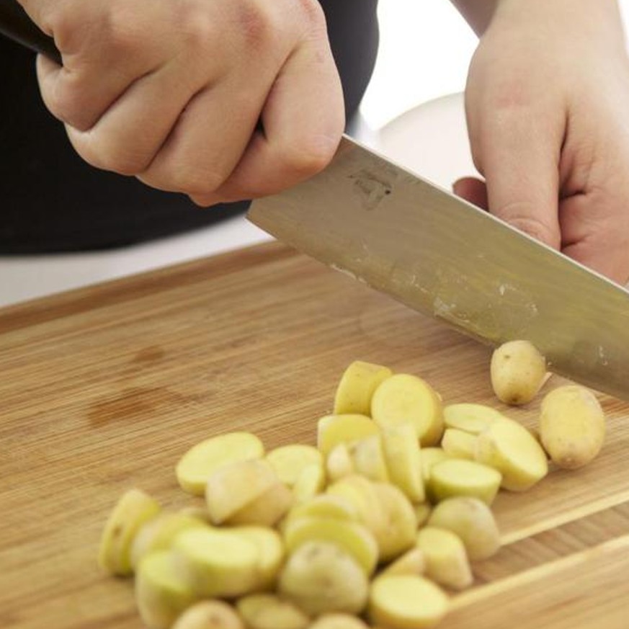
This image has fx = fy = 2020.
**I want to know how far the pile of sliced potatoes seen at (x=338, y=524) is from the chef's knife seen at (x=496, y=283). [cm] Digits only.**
15.7

